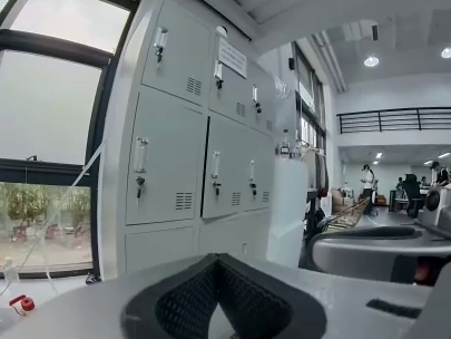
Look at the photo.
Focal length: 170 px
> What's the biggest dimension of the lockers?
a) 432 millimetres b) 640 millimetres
a
